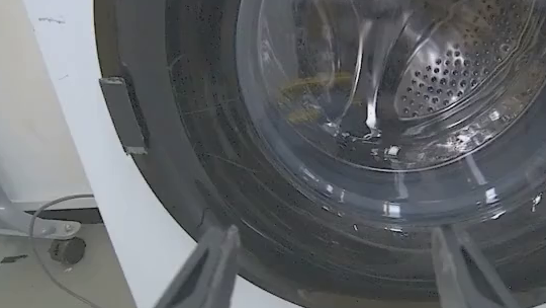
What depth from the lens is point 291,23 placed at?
1.352 ft

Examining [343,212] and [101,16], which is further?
[343,212]

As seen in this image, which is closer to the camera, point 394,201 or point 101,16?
point 101,16

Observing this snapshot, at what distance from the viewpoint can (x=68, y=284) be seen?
0.986 meters

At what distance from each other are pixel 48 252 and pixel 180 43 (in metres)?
0.862

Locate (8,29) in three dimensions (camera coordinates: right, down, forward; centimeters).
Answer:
(-47.1, -21.9, 97.9)

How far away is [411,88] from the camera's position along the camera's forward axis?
43.9 centimetres

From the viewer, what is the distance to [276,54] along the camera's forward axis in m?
0.422

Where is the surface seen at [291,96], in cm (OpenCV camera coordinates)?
(1.6, -4.9, 44.2)

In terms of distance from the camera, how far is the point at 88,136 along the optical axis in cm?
44.8

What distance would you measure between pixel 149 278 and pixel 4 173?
765 mm

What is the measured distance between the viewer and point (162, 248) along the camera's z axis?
497 millimetres

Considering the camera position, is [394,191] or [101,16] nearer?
[101,16]

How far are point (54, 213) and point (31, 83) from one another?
0.954ft

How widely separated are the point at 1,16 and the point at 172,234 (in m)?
0.691

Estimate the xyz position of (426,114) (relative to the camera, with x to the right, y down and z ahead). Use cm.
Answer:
(13.9, -3.6, 44.6)

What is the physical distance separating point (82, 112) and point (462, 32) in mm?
324

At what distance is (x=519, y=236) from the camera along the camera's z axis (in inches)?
16.48

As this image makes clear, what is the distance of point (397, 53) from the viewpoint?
0.425 m

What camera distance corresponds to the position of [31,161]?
1.112 metres

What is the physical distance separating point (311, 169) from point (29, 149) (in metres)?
0.826
